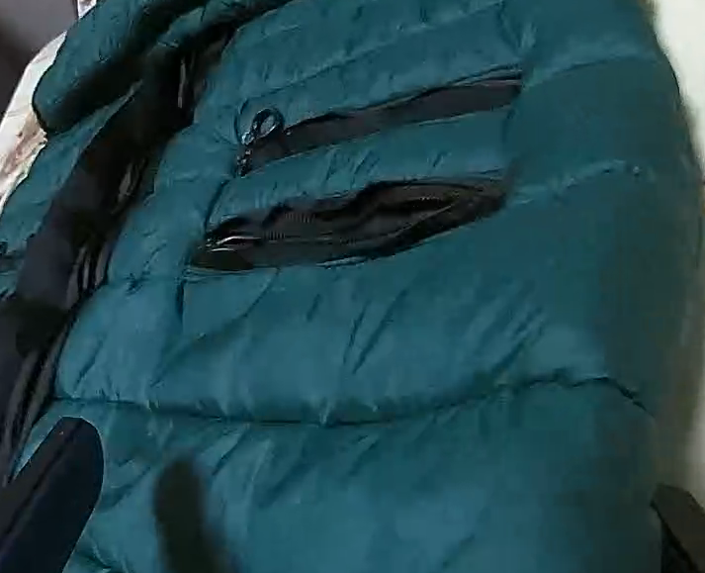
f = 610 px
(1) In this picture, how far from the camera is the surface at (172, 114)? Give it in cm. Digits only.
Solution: 28.6
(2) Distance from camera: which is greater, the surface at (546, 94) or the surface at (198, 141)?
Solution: surface at (198, 141)
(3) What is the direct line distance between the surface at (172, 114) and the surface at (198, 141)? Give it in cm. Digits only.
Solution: 5.3
